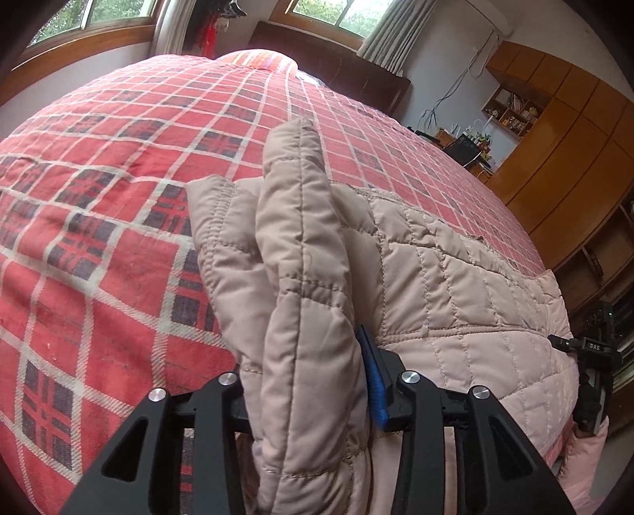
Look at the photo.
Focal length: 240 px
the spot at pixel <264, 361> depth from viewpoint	2.9 inches
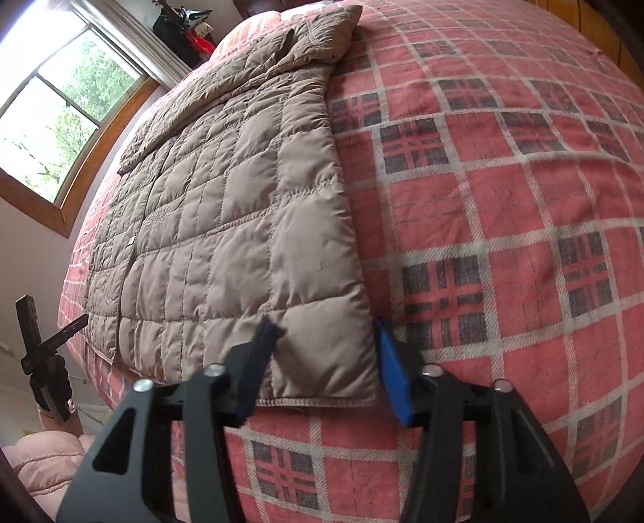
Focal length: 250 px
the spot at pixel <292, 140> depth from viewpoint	6.4 inches
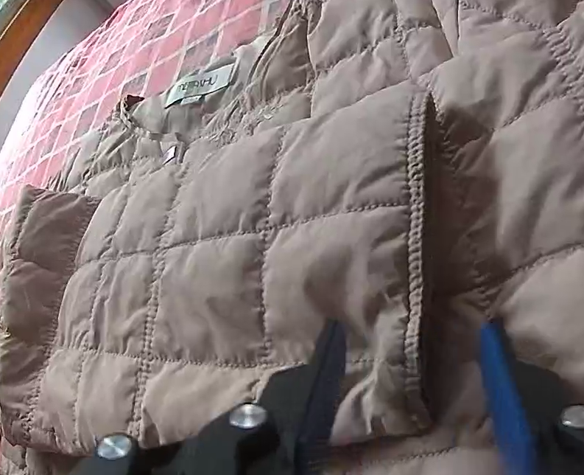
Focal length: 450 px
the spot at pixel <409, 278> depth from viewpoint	5.2 inches
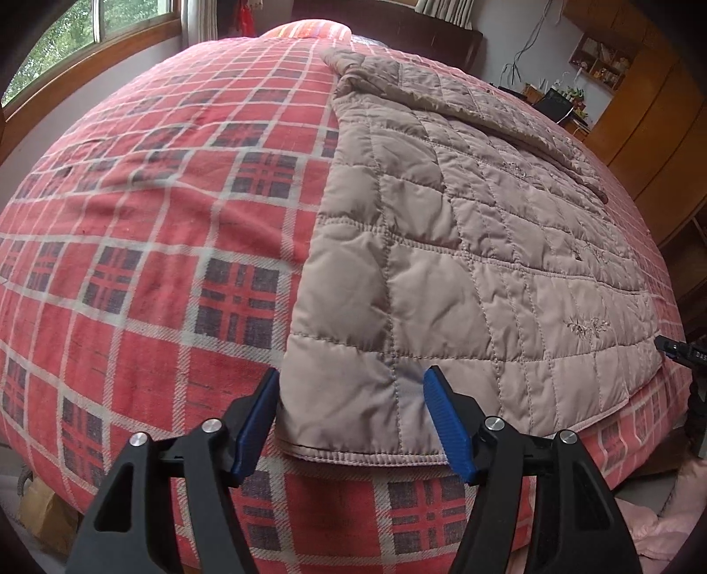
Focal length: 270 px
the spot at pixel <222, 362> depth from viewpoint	4.6 inches
